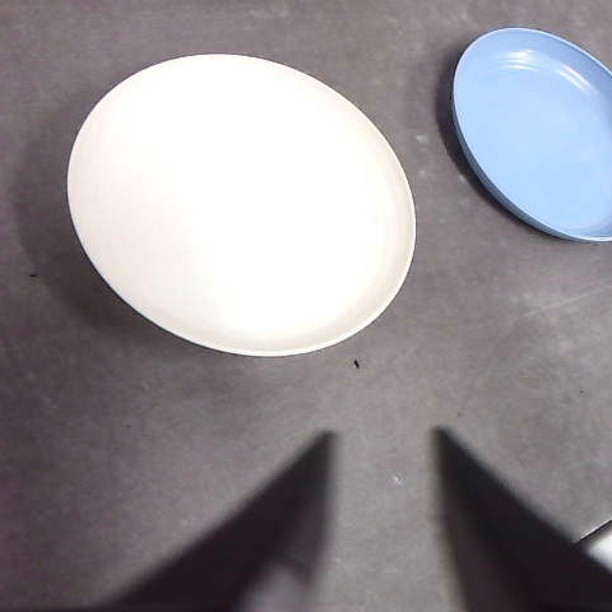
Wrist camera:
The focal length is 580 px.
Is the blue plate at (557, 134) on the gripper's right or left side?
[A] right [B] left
[A]
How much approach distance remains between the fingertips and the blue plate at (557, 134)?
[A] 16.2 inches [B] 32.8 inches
[A]
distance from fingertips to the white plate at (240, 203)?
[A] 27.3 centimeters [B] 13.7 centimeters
[A]
